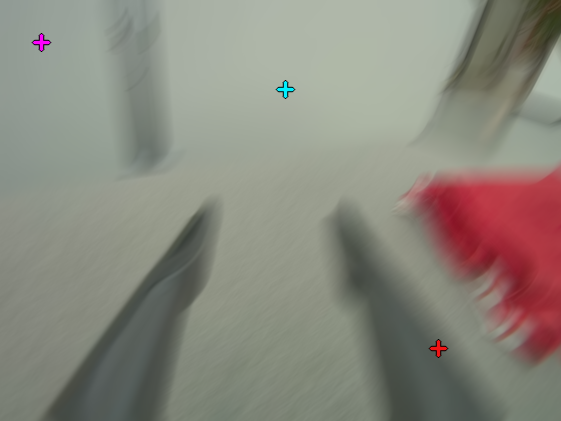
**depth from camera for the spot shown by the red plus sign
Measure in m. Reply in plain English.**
About 0.060 meters.

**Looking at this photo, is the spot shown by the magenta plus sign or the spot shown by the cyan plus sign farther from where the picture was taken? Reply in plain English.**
The spot shown by the cyan plus sign is deeper.

